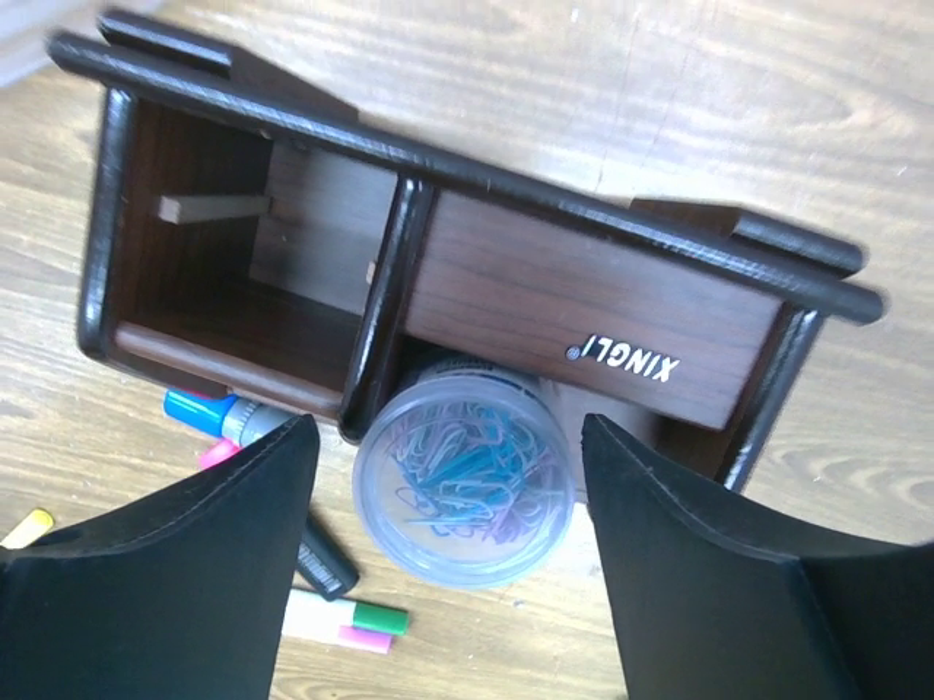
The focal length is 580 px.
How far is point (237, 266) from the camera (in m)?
0.221
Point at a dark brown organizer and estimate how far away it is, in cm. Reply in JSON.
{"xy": [286, 248], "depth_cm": 23.2}
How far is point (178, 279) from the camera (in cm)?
18.0
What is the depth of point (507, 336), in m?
0.153
